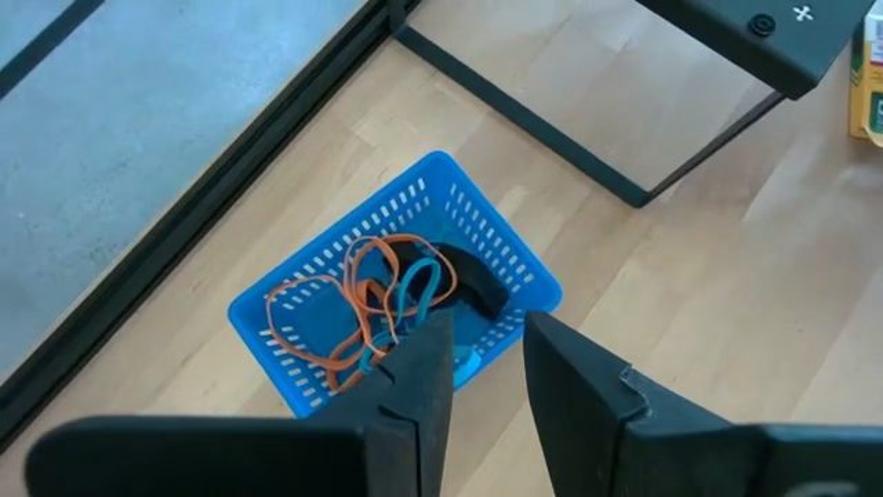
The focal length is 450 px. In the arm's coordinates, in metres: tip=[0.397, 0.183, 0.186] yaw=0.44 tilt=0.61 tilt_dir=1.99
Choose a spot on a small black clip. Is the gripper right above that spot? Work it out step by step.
Small black clip: at (469, 276)
Going straight down, the gripper lands at: (463, 352)
Offset right in the image: about 0.007 m
Offset up in the image: about 0.047 m
Image right, in the arm's axes = (cos(yaw), sin(yaw)) = (cos(0.44), sin(0.44)) = (0.905, 0.426)
Image up, in the arm's axes = (-sin(yaw), cos(yaw)) = (-0.426, 0.905)
Move = offset right * image right + offset up * image up = 0.007 * (0.905, 0.426) + 0.047 * (-0.426, 0.905) = (-0.014, 0.046) m
New position = tip + move = (0.397, 0.183) + (-0.014, 0.046) = (0.383, 0.229) m
Length of the move = sqrt((-0.014)^2 + 0.046^2) = 0.048 m
Lined up (within 0.02 m)? 0.048 >= 0.02, so no
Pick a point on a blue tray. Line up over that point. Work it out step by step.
Blue tray: at (518, 269)
Going straight down, the gripper lands at: (463, 352)
Offset right in the image: about 0.034 m
Offset up in the image: about 0.048 m
Image right, in the arm's axes = (cos(yaw), sin(yaw)) = (cos(0.44), sin(0.44)) = (0.905, 0.426)
Image up, in the arm's axes = (-sin(yaw), cos(yaw)) = (-0.426, 0.905)
Move = offset right * image right + offset up * image up = 0.034 * (0.905, 0.426) + 0.048 * (-0.426, 0.905) = (0.010, 0.058) m
New position = tip + move = (0.397, 0.183) + (0.010, 0.058) = (0.407, 0.241) m
Length of the move = sqrt(0.010^2 + 0.058^2) = 0.059 m
Lined up already (within 0.02 m)? 0.059 >= 0.02, so no
